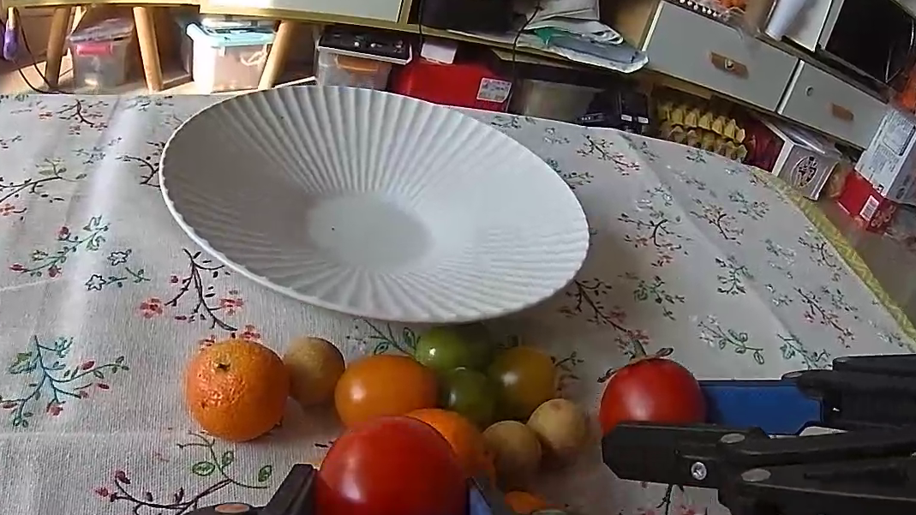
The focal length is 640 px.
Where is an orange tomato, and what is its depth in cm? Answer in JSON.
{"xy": [377, 386], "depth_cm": 22.6}
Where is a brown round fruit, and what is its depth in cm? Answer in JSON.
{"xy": [315, 362], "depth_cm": 23.5}
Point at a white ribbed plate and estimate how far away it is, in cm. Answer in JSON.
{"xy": [373, 204], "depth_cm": 34.2}
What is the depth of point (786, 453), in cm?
13.2
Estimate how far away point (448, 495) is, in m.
0.14
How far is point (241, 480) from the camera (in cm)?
21.5
